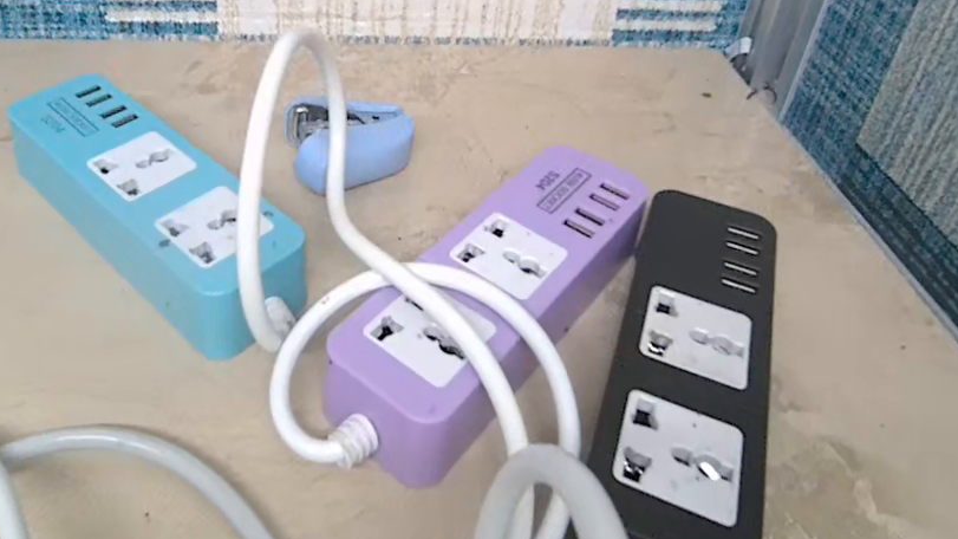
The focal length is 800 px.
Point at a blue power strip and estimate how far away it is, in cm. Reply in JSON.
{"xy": [122, 174], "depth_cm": 33.1}
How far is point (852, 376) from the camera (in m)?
0.307
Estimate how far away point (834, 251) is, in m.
0.364
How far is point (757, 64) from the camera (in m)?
0.491
